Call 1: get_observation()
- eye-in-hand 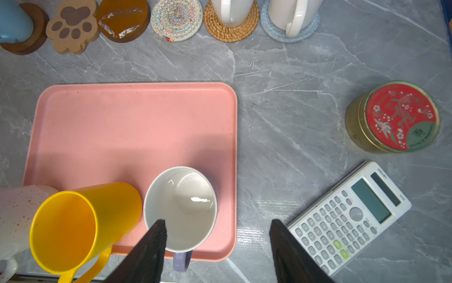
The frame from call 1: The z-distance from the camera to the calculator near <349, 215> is 23.1 centimetres.
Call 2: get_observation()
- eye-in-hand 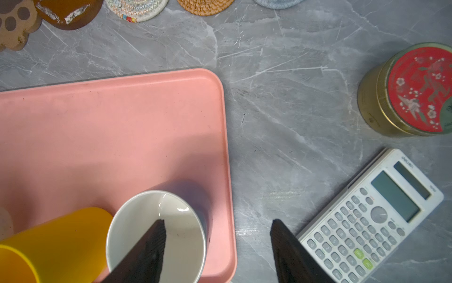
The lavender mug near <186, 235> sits 20.6 centimetres from the camera.
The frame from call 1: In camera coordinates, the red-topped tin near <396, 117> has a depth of 22.4 centimetres.
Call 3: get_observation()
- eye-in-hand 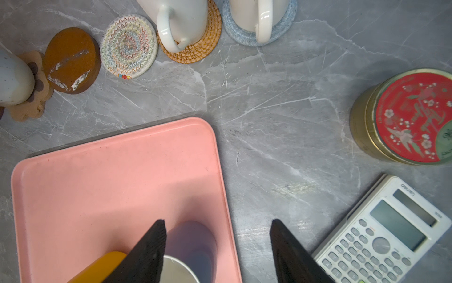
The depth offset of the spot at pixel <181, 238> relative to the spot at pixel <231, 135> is -5.4 centimetres.
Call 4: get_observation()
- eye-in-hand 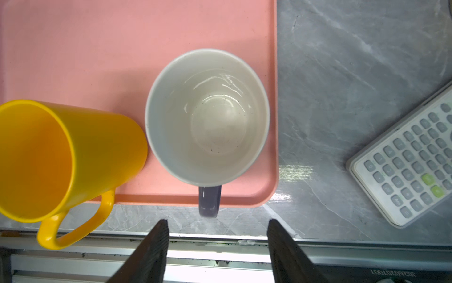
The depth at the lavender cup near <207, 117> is 19.4 centimetres.
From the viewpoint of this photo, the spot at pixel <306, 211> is 18.7 centimetres away.
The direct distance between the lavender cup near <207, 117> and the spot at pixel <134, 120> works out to 9.7 centimetres.
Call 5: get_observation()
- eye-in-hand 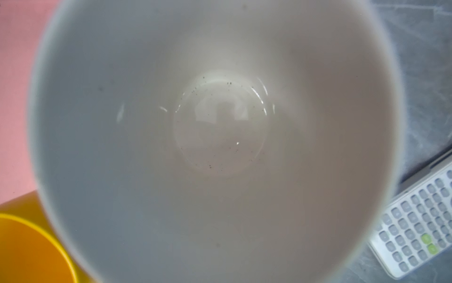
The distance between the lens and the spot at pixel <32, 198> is 9.6 centimetres.
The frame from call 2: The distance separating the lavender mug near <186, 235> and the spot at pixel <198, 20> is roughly 28.8 centimetres.
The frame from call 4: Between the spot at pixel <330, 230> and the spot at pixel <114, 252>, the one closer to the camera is the spot at pixel <330, 230>.
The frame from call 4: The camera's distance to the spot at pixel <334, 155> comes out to 18.2 centimetres.
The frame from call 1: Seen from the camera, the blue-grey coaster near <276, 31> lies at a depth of 29.2 centimetres.
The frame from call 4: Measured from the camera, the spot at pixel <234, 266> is 20.4 centimetres away.
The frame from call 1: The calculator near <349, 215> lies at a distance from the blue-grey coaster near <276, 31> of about 30.7 centimetres.
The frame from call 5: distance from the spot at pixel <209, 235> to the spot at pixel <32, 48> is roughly 25.8 centimetres
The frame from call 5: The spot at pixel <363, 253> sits 19.0 centimetres from the camera.
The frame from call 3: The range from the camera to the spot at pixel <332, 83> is 22.0 centimetres.
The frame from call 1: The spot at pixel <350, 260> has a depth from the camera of 22.6 centimetres.
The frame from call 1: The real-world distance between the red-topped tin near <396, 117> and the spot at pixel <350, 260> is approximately 20.0 centimetres.
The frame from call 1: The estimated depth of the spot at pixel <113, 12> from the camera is 32.2 centimetres.
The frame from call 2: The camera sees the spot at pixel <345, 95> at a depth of 21.9 centimetres.
